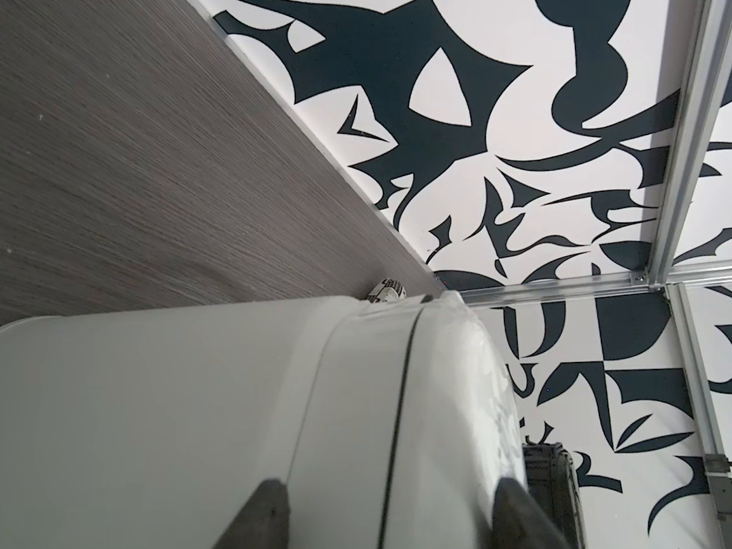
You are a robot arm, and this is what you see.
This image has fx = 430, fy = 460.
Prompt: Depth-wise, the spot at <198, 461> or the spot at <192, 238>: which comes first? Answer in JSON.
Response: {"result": "spot at <198, 461>"}

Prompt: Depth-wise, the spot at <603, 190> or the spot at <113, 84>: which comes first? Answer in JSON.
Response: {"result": "spot at <113, 84>"}

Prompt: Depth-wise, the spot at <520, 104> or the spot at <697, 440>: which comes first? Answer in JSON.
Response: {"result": "spot at <520, 104>"}

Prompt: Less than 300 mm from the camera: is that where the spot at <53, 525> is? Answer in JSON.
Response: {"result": true}

